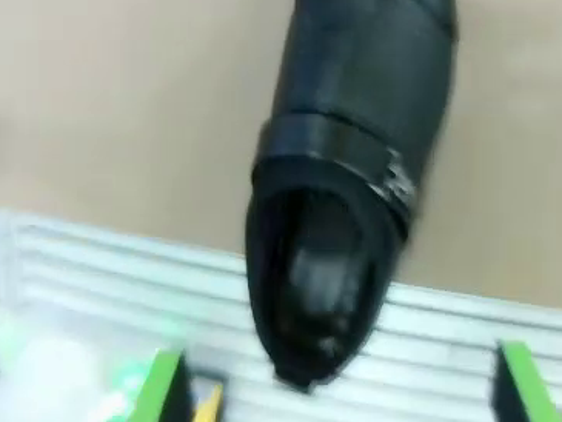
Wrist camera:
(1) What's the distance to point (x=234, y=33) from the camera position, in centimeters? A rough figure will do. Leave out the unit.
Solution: 32
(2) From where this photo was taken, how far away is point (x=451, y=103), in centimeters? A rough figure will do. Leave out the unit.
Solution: 30
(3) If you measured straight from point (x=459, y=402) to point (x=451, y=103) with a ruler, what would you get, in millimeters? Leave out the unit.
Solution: 332
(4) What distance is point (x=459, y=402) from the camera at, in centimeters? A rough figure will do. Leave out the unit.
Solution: 51
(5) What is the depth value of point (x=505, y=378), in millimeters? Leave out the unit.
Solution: 121
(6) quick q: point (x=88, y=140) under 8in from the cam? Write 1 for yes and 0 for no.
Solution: 0
